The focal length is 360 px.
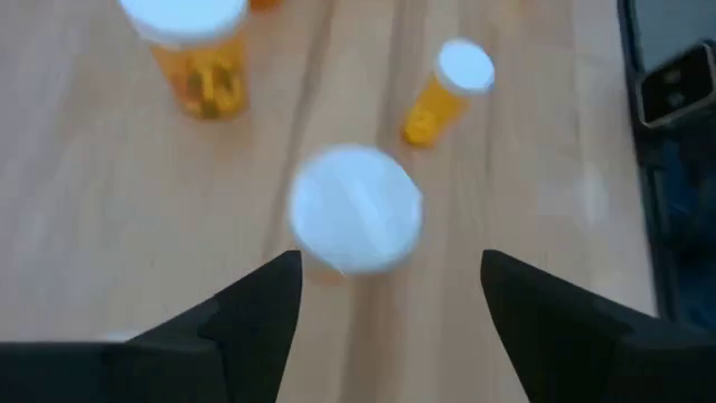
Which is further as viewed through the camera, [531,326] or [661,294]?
[661,294]

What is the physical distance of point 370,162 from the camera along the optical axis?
0.422 feet

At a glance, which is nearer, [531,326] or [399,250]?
[531,326]

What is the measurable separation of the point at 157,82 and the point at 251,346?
0.173 meters

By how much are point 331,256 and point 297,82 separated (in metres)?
0.128

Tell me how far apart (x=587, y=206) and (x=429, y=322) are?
12.9 cm

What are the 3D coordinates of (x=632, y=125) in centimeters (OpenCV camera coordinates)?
(19.1, -5.6, 25.2)

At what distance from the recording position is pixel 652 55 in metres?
0.278

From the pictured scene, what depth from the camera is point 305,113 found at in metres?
0.201

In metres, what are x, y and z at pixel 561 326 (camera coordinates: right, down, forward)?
(0.040, 0.024, 0.071)

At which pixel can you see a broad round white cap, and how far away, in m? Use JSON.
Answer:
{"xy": [357, 208], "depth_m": 0.121}

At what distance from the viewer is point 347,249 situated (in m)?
0.116

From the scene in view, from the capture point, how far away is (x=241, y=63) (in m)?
0.170

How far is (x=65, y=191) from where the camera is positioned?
164 millimetres

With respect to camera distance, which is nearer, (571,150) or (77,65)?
(77,65)

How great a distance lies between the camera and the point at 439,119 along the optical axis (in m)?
0.184

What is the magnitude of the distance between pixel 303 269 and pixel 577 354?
0.129 metres

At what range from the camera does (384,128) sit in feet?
0.687
